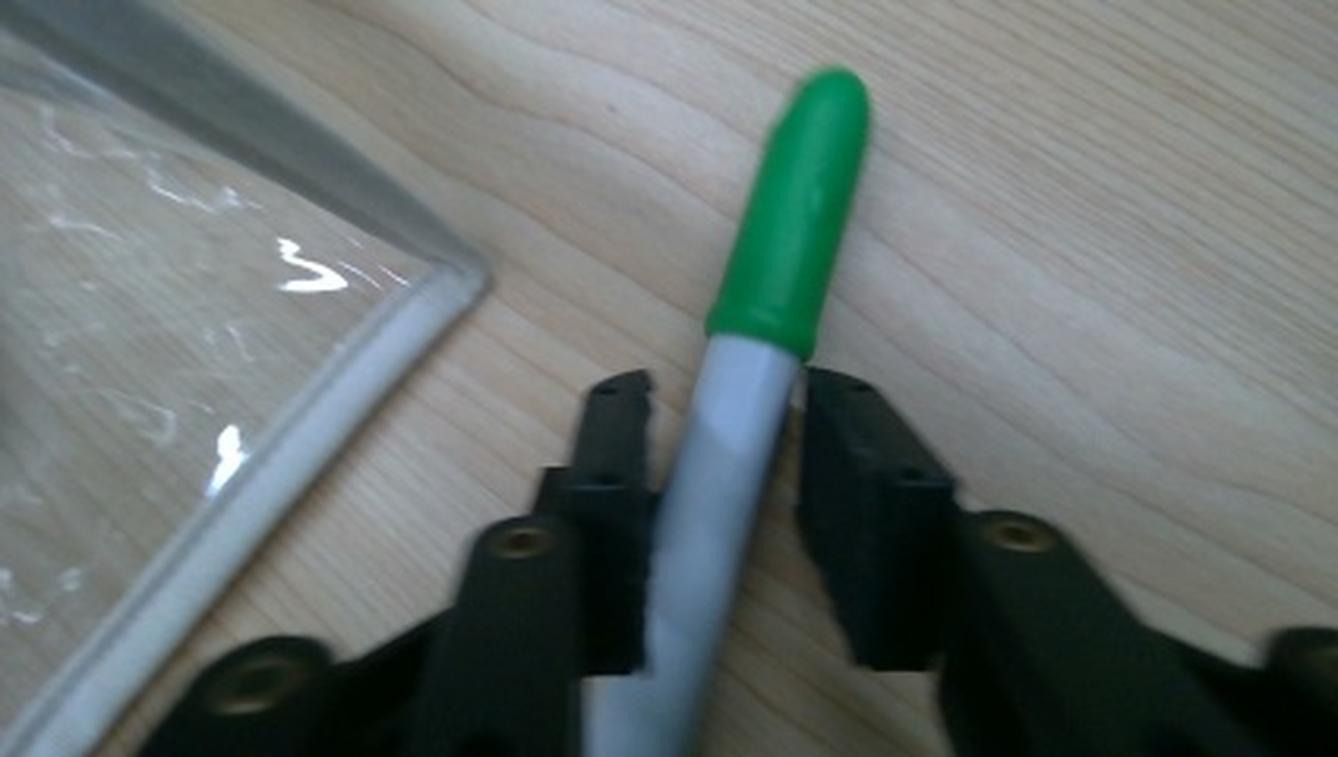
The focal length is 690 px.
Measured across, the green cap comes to 15 mm.
